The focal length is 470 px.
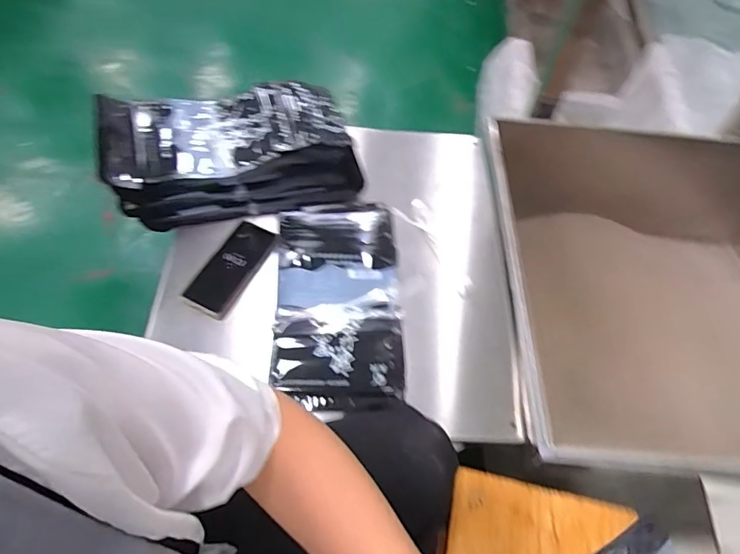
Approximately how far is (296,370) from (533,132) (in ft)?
2.453

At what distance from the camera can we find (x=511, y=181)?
1.112 meters

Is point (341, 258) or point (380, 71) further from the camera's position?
point (380, 71)

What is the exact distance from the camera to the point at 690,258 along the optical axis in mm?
1063

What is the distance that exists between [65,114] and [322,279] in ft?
3.201

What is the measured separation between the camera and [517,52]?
1.406 meters

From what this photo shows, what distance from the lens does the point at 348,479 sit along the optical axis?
1.147 feet

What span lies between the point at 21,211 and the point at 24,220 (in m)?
0.023

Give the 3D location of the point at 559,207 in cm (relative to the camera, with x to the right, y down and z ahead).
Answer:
(47.0, -17.3, 117.1)

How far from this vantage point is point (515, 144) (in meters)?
1.050

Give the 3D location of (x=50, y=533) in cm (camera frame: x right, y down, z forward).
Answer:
(-13.4, 10.8, 19.8)

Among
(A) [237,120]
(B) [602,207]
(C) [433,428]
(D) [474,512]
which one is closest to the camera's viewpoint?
(C) [433,428]

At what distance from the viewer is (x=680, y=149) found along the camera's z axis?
103.0 centimetres

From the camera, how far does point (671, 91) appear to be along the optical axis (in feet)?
4.493

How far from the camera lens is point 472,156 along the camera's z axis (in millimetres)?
866

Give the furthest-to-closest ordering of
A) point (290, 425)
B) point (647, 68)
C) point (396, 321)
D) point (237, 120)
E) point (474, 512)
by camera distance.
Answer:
point (647, 68)
point (237, 120)
point (396, 321)
point (474, 512)
point (290, 425)

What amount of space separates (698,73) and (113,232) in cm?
192.1

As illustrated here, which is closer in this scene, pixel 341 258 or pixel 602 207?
pixel 341 258

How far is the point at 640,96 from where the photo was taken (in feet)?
4.647

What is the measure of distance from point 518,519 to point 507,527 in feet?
0.055

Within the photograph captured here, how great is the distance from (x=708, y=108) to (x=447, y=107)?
89.6 centimetres

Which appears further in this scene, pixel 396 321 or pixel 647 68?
pixel 647 68

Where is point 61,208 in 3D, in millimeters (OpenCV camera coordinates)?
(-750, -166, 1149)
